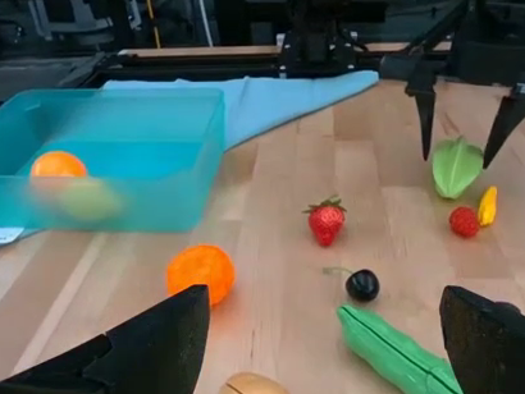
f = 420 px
If the image were displayed upside down on a monitor, which of the pea pod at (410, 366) or the strawberry at (327, 218) would a viewer see further up the screen?
Options: the strawberry | the pea pod
Answer: the pea pod
Would sliding the pea pod rightward in the image start closing the horizontal gap to the orange ball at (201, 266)?
Options: yes | no
Answer: no
Which vertical rule-of-thirds line is the pea pod farther from: left or right?
Options: left | right
Answer: left
If the photo were rotated 90 degrees clockwise, which would be further left: the pea pod or the strawberry at (327, 218)?
Options: the pea pod | the strawberry
Answer: the pea pod
If the image were flipped so that left becomes right, which side of the strawberry at (327, 218) would the orange ball be on, left or right?
Options: left | right
Answer: right
